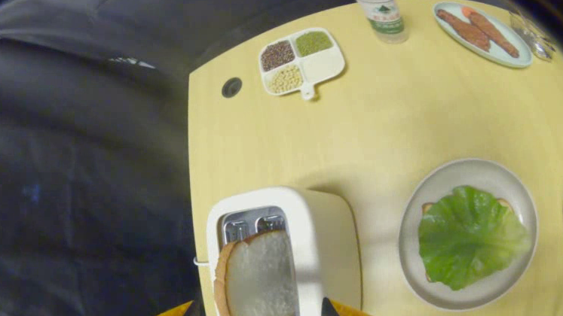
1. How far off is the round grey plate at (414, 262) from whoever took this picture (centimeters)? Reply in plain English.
Looking through the camera, the round grey plate at (414, 262) is about 26.2 centimeters away.
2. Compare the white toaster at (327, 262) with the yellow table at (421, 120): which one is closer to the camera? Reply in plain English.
Looking at the white toaster at (327, 262) and the yellow table at (421, 120), the camera sits closer to the white toaster.
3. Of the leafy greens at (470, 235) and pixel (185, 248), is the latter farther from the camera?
yep
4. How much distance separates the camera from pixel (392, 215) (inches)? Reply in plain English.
The camera is separated from pixel (392, 215) by 12.2 inches.
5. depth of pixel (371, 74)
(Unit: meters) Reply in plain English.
The distance from the camera to pixel (371, 74) is 0.377 meters.
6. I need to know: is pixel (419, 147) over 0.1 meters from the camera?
yep
